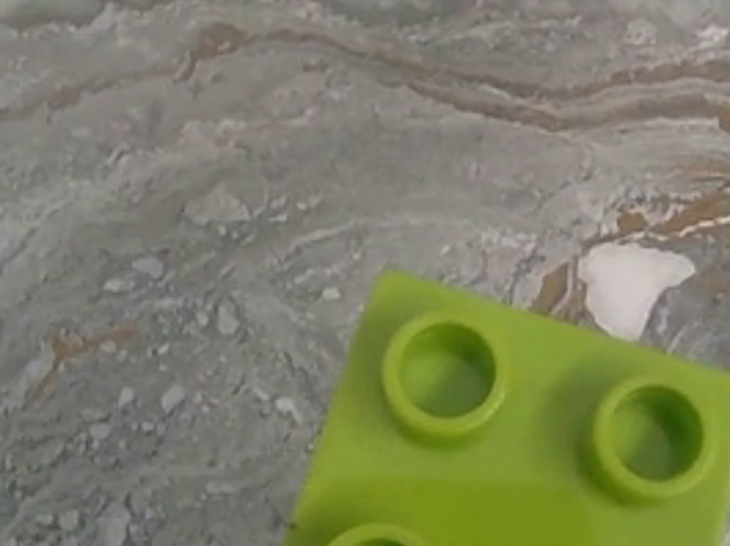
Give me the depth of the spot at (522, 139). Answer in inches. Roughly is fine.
I'd estimate 8 inches.
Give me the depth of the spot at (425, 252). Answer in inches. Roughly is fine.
I'd estimate 8 inches.
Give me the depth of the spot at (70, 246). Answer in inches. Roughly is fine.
I'd estimate 8 inches.
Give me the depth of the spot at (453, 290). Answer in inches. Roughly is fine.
I'd estimate 3 inches.
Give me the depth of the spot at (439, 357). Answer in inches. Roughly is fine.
I'd estimate 3 inches.
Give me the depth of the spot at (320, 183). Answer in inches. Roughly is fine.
I'd estimate 8 inches.
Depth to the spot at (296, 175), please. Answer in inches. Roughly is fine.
Maybe 8 inches.
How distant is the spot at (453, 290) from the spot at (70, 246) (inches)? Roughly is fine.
Roughly 5 inches.
